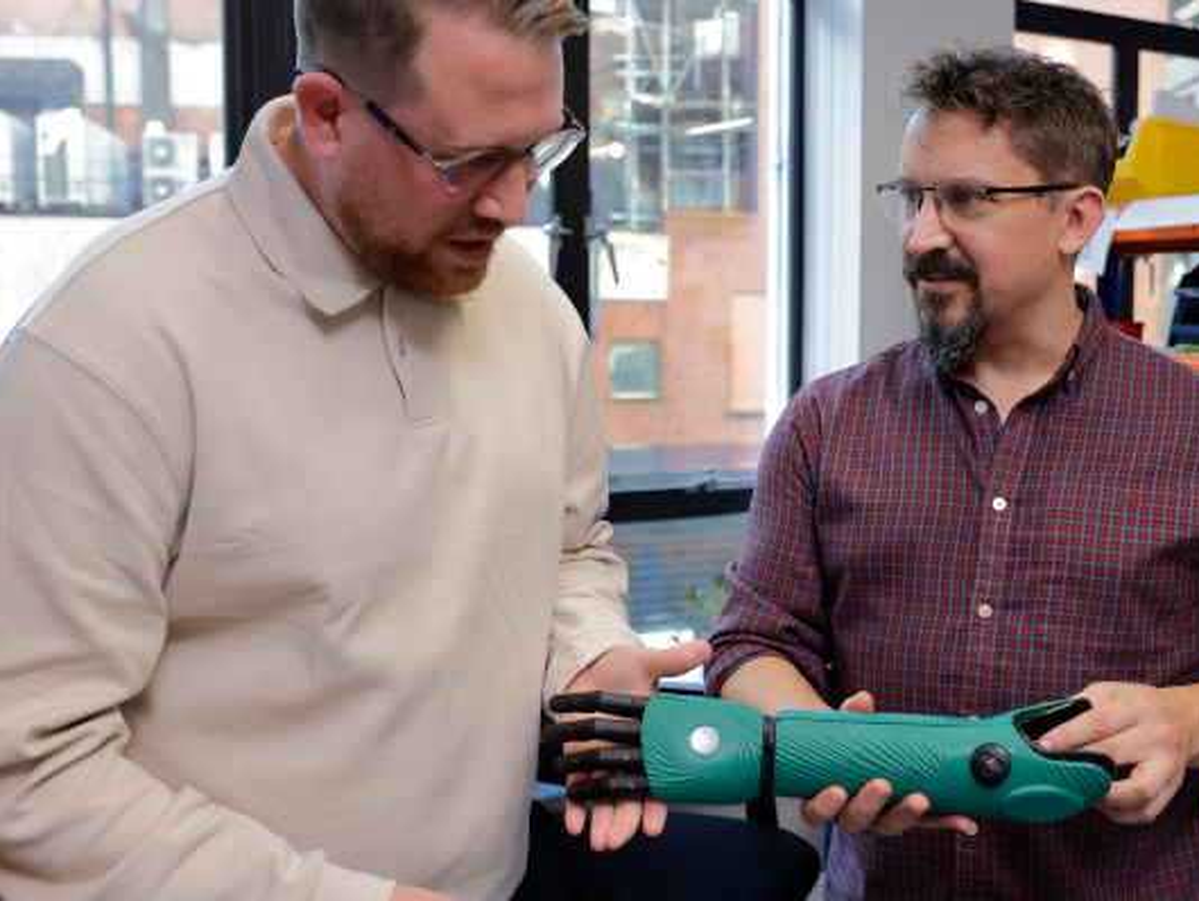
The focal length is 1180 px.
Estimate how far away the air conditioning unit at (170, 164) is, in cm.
261.7
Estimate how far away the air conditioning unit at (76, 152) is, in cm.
252.3
